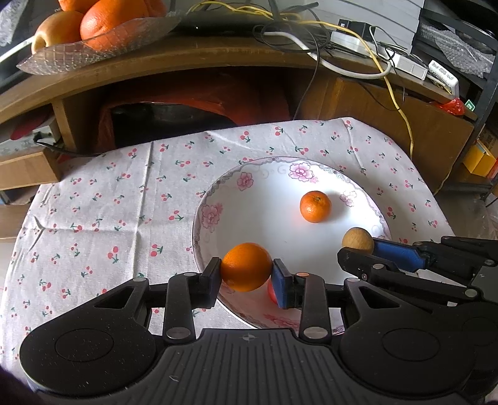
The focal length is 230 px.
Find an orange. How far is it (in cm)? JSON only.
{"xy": [246, 266], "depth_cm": 14.0}
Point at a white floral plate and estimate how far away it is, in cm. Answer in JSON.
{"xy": [215, 215], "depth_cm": 21.1}
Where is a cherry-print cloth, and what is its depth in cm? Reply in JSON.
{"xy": [103, 199], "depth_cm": 23.8}
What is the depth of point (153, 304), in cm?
8.5
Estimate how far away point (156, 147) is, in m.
0.294
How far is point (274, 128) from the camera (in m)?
0.309
